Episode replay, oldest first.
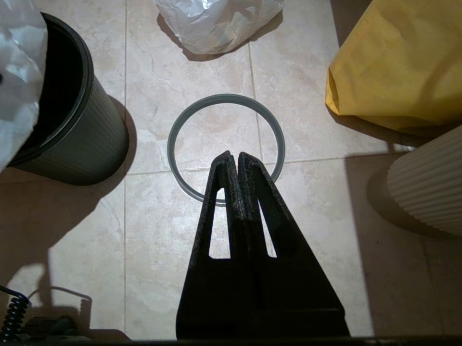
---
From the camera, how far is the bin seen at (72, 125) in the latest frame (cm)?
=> 43 centimetres
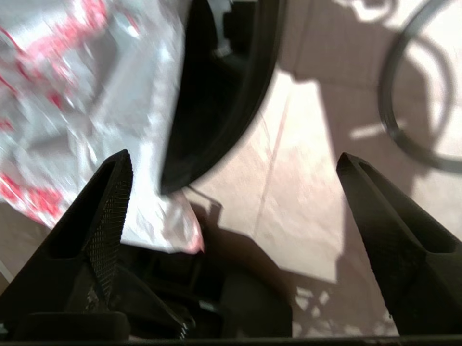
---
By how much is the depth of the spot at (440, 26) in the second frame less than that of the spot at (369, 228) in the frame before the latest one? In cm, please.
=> 31 centimetres
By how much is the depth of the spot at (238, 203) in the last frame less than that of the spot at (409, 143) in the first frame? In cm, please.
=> 14 centimetres
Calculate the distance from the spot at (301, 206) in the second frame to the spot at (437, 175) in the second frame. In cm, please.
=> 20 centimetres
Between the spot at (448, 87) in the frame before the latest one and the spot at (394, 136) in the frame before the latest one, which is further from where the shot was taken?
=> The spot at (394, 136) in the frame before the latest one
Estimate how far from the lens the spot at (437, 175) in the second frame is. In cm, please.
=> 45 centimetres
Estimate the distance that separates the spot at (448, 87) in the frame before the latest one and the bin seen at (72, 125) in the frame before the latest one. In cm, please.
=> 57 centimetres
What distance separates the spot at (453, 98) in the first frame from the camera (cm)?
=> 50 centimetres
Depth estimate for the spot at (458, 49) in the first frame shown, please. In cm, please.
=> 44 centimetres
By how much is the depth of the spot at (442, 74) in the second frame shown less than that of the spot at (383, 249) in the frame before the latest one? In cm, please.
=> 27 centimetres
